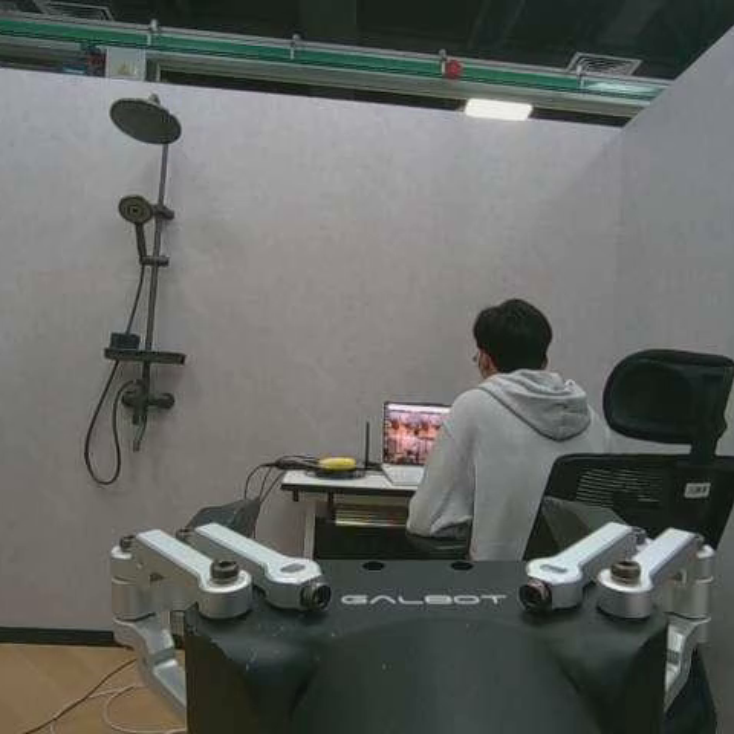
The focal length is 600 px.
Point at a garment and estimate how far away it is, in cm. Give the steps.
Position in the image: (505, 431)
Edge pixels: (443, 534), (567, 381)
Size in pixels = sqrt((567 - 443)^2 + (534 - 381)^2) = 197 px
True size: about 43.8 cm
Depth = focal length * true size / size in pixels = 600 * 43.8 / 197 = 133.4 cm
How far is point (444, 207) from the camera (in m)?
2.28
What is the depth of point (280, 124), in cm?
226.1
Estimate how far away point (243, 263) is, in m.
2.24
